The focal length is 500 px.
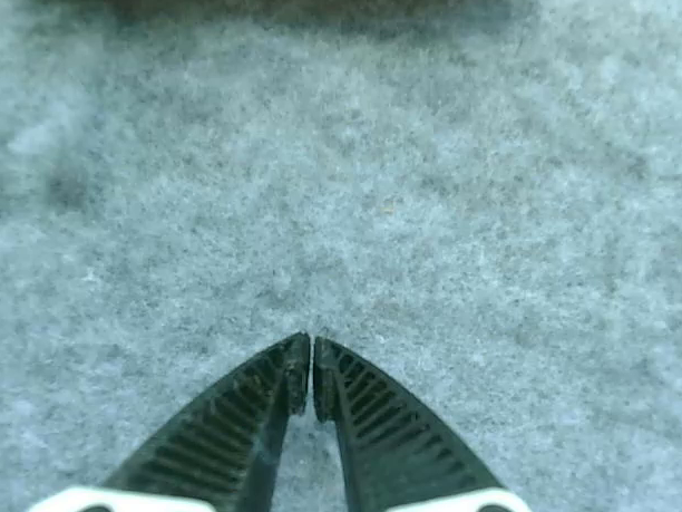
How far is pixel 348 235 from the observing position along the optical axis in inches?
5.49

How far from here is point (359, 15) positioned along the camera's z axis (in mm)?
148

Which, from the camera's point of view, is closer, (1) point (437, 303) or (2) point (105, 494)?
(2) point (105, 494)

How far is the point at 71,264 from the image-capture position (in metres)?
0.136

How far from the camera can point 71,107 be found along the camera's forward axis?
0.142 meters

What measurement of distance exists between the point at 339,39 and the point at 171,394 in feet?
0.359

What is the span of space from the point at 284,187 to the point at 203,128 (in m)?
0.029

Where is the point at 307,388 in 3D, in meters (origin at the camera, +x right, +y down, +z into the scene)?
(-0.008, 0.031, 0.119)

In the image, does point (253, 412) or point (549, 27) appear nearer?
point (253, 412)

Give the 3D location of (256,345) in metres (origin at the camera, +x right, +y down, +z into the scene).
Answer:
(-0.023, 0.024, 0.135)

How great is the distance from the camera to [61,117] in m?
0.141

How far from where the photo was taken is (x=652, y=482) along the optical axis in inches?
5.23

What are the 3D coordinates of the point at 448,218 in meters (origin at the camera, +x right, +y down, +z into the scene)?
(0.030, -0.011, 0.141)

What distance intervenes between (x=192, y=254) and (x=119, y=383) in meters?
0.038

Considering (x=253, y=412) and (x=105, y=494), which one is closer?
(x=105, y=494)

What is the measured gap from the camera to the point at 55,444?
0.130 meters

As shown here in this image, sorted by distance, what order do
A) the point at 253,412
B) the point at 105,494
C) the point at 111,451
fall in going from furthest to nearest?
the point at 111,451 > the point at 253,412 > the point at 105,494

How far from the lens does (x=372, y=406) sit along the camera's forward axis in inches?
3.95

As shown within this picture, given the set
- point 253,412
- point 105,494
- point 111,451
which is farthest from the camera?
point 111,451

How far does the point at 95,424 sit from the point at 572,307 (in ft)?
0.430

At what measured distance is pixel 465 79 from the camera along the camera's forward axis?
14.7cm

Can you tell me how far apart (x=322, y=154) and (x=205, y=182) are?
0.110 feet

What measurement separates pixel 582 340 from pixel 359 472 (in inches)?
3.32
